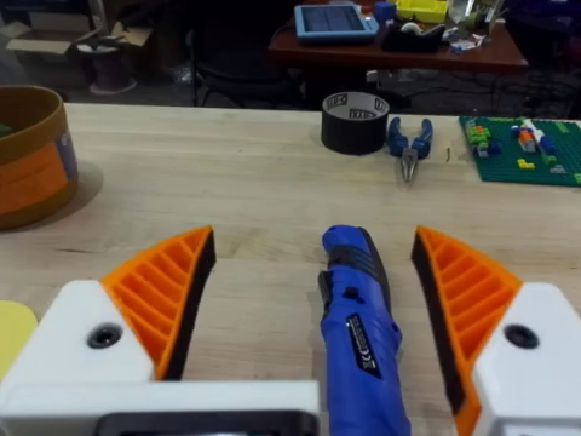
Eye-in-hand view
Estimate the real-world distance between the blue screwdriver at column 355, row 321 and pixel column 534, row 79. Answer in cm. 336.1 cm
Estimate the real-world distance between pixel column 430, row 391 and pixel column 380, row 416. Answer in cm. 7.4 cm
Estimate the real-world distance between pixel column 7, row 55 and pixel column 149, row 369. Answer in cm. 377.6 cm
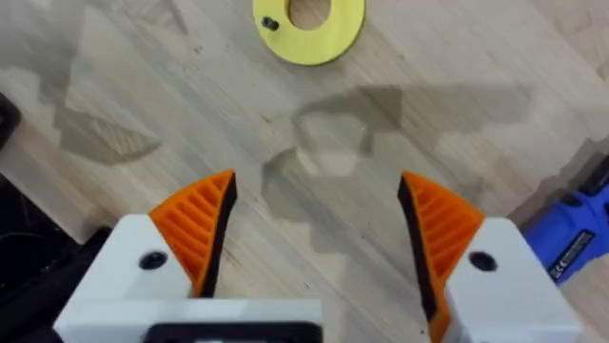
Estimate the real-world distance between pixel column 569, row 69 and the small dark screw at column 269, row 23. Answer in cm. 23.8 cm
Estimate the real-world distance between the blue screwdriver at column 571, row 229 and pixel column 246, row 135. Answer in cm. 27.1 cm
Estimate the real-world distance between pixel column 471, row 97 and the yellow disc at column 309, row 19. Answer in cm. 14.9 cm
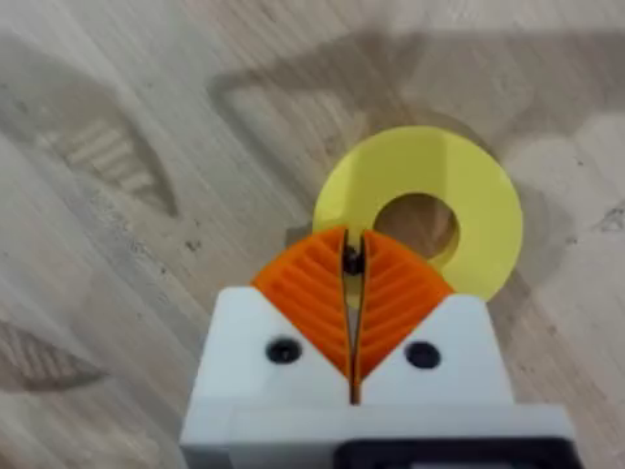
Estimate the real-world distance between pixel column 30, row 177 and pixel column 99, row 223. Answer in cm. 3.8 cm
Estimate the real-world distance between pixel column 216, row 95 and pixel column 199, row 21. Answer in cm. 3.1 cm
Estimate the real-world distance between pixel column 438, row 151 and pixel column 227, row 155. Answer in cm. 9.4 cm
